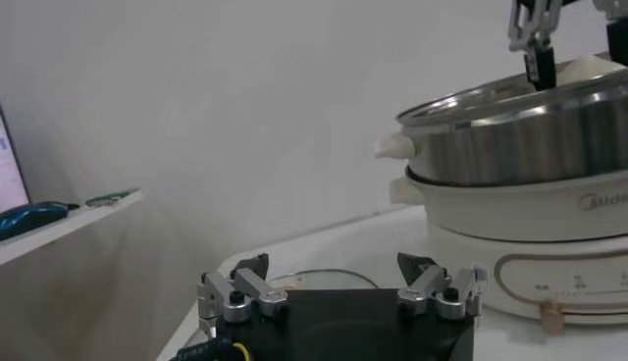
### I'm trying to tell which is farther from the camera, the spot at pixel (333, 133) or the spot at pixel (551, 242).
My answer is the spot at pixel (333, 133).

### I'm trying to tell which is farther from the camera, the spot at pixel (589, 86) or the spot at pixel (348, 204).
My answer is the spot at pixel (348, 204).

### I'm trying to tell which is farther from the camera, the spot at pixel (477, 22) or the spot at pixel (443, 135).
My answer is the spot at pixel (477, 22).

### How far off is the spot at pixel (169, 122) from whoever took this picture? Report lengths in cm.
Estimated at 70.9 centimetres.

